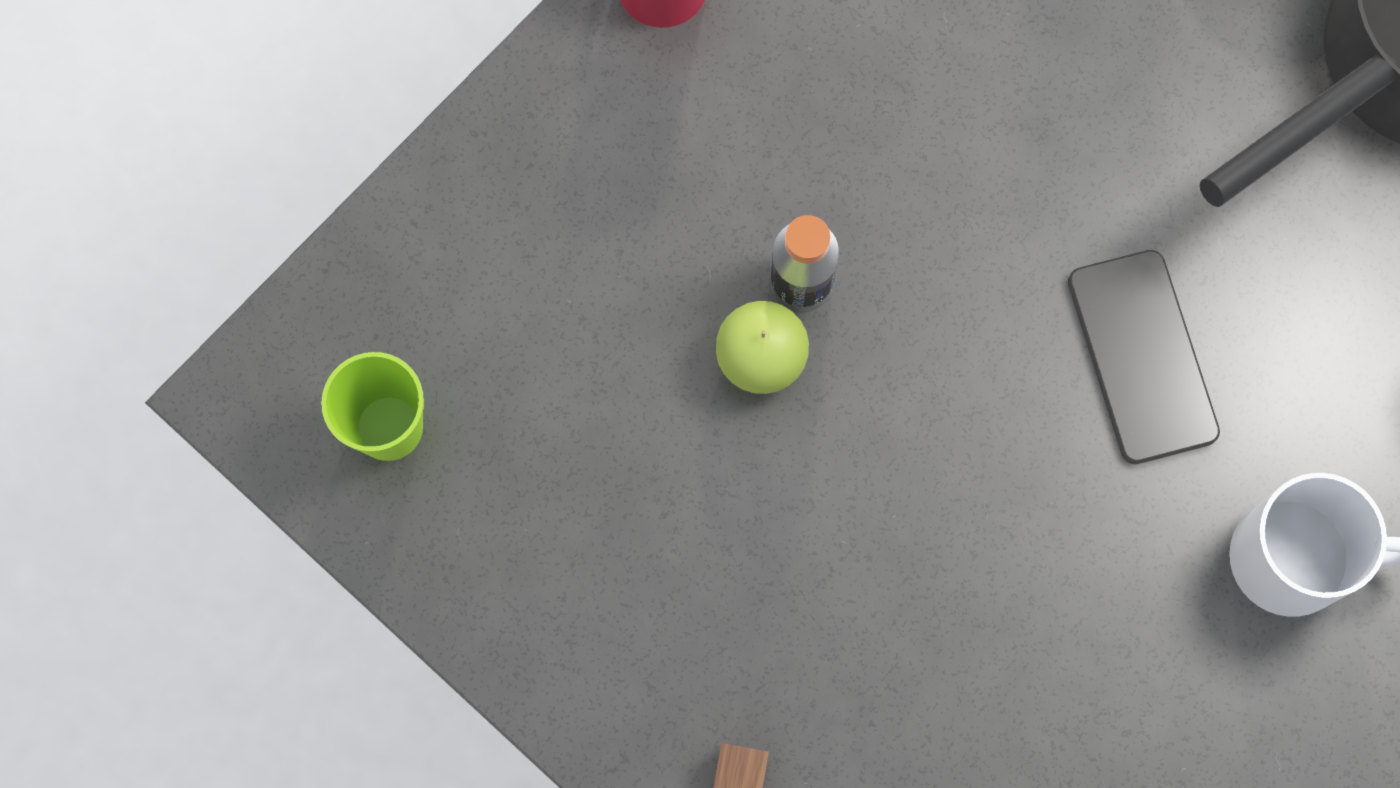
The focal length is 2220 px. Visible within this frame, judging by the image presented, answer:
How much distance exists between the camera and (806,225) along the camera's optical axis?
1.487 meters

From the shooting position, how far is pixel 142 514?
234.5 centimetres

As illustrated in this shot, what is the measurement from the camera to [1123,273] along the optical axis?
158.1 centimetres

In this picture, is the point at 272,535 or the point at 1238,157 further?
the point at 272,535

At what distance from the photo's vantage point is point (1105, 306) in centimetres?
157.5

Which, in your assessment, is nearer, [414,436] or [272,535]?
[414,436]

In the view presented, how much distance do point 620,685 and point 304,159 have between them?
109.4 cm

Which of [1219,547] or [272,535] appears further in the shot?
[272,535]

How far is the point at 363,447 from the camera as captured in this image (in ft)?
4.859

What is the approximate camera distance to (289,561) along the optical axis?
2.333 m

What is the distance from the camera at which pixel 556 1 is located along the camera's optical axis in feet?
5.385

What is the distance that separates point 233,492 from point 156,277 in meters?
0.256

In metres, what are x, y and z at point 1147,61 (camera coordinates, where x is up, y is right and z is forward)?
(0.244, 0.328, 1.628)

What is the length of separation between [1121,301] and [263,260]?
3.745 ft

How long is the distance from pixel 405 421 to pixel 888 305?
0.352 m

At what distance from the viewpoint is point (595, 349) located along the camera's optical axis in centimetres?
157.8

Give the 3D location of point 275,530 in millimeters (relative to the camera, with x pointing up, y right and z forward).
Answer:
(-144, -447, 2341)

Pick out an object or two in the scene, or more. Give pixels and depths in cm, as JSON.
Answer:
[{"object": "phone", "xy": [1143, 357], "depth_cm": 156.6}]
